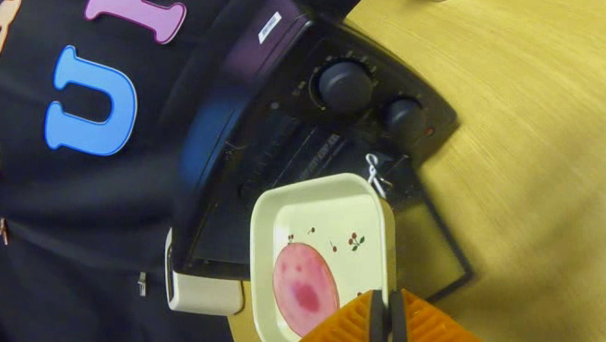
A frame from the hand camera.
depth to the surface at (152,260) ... 99.4 cm
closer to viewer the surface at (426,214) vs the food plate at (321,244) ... the food plate at (321,244)
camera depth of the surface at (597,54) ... 15.3 cm
